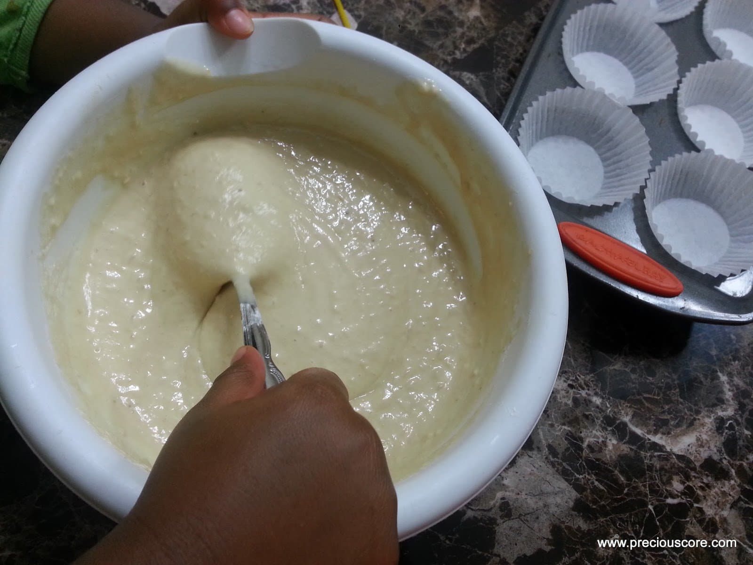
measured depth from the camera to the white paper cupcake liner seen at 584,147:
401 millimetres
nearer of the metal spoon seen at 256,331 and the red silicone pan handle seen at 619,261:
the metal spoon
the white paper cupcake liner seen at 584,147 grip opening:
64 millimetres
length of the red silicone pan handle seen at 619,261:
69 millimetres
